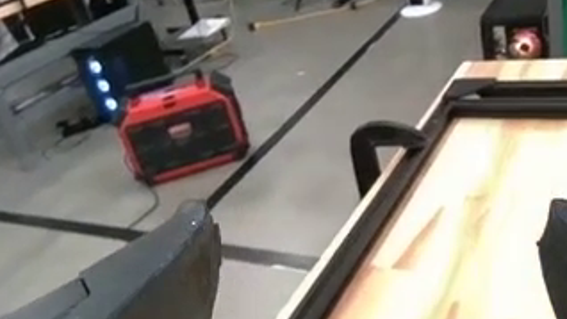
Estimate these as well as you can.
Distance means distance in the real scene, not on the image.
The spot at [15, 22] and the spot at [509, 225] sit about 3.47 m from each other.
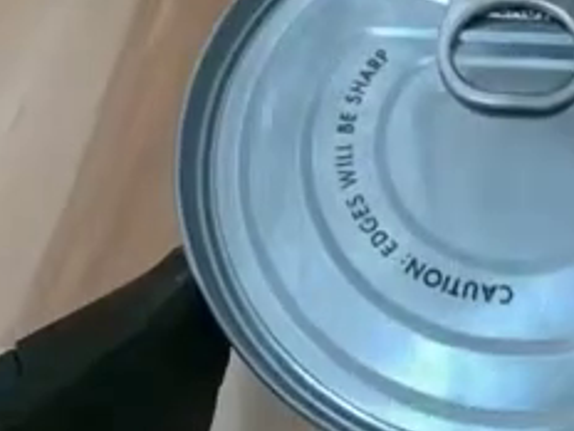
The spot at [6, 95] and the spot at [312, 50] sit about 0.09 m from each other.
